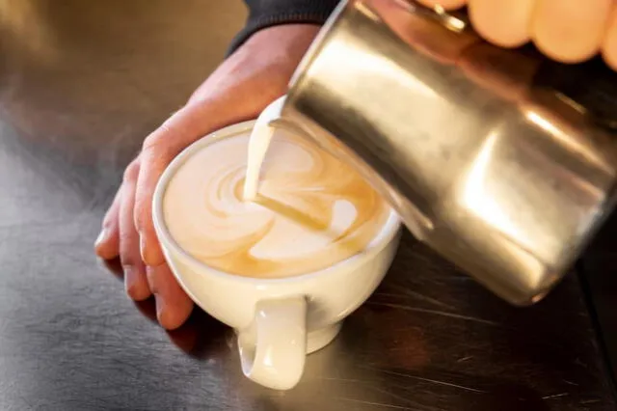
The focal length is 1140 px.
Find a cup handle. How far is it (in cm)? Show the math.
Location: (275, 342)
Endpoints: (266, 386), (285, 298)
Apparent size = sqrt((285 - 266)^2 + (386 - 298)^2) = 90 px
Real size ≈ 3.6 cm
Distance = focal length * real size / apparent size = 1140 * 3.6 / 90 = 45.6 cm
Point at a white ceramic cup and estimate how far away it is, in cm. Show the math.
Location: (281, 299)
Endpoints: (157, 233), (338, 324)
Apparent size = sqrt((338 - 157)^2 + (324 - 233)^2) = 203 px
Real size ≈ 8.4 cm
Distance = focal length * real size / apparent size = 1140 * 8.4 / 203 = 47.2 cm
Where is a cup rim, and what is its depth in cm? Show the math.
Location: (195, 262)
Endpoints: (154, 191), (376, 253)
Apparent size = sqrt((376 - 154)^2 + (253 - 191)^2) = 230 px
Real size ≈ 10.0 cm
Distance = focal length * real size / apparent size = 1140 * 10.0 / 230 = 49.6 cm
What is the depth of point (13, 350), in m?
0.53
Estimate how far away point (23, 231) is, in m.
0.59
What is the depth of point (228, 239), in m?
0.50
